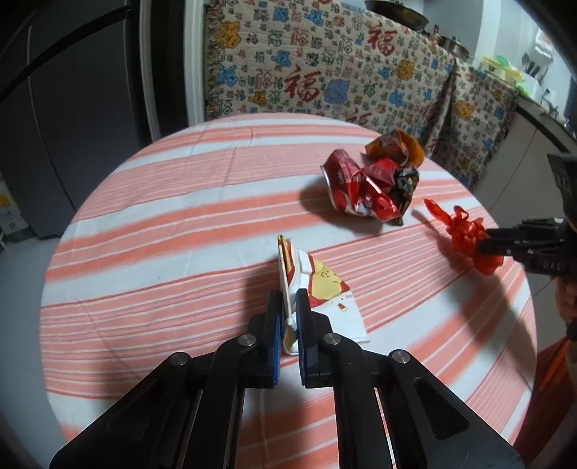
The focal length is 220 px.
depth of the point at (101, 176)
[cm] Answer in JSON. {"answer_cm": 54.7}
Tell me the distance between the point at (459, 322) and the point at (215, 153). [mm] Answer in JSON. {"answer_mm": 351}
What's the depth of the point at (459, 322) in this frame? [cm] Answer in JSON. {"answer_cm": 15.4}
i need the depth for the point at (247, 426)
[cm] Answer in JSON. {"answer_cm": 9.7}
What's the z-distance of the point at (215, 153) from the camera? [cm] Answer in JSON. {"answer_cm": 27.6}
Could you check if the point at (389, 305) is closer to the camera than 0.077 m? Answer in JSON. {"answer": false}
